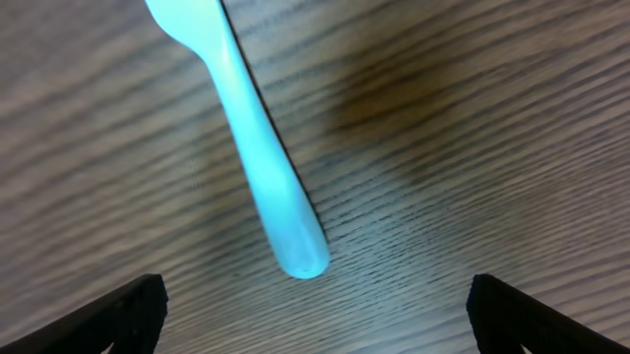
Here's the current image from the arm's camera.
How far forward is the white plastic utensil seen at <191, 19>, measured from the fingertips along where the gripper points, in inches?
1.6 inches

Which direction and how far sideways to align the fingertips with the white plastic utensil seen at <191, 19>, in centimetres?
3.9 centimetres to the left

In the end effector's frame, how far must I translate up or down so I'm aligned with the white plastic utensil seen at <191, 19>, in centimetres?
7.5 centimetres up

